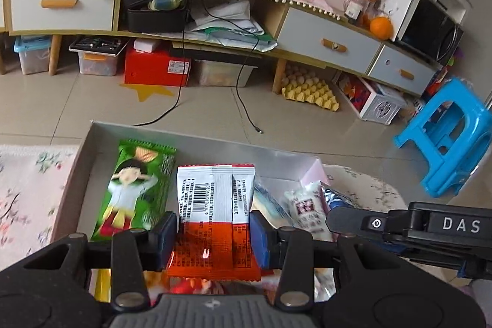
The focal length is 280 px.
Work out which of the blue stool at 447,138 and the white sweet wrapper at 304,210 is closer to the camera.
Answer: The white sweet wrapper is nearer.
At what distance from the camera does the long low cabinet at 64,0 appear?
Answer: Close to 26.1 inches.
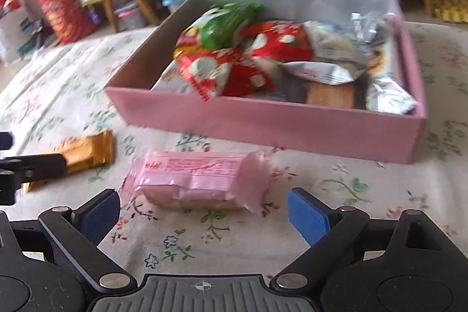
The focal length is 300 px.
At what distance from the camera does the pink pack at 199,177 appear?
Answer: Close to 7.2 inches.
